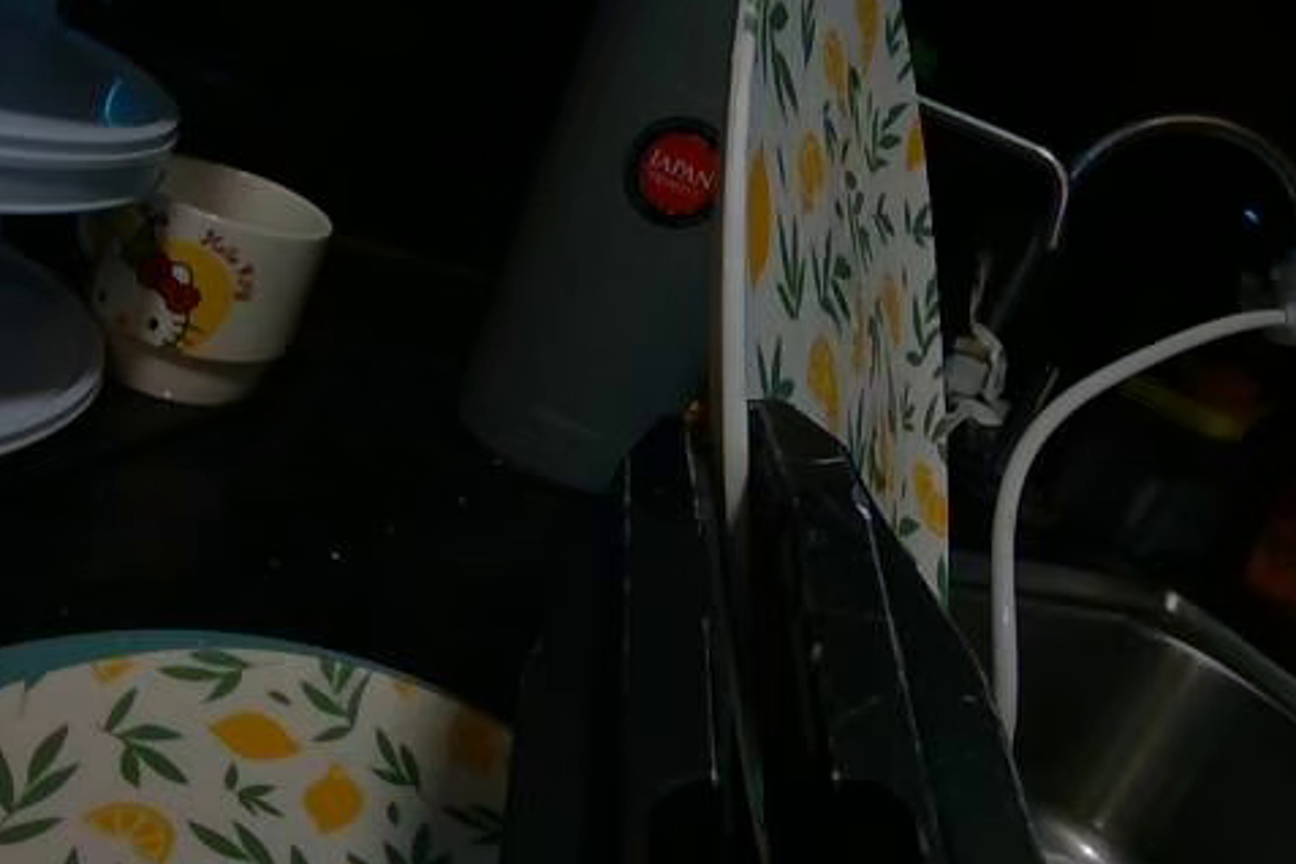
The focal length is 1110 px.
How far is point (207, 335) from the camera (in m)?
0.425
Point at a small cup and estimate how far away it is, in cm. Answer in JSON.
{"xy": [207, 267], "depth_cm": 41.5}
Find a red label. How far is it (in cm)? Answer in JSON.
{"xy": [677, 158], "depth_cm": 46.7}
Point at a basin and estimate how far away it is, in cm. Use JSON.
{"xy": [1185, 770], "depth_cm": 75.7}
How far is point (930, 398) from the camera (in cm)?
24.1
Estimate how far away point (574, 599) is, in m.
0.082
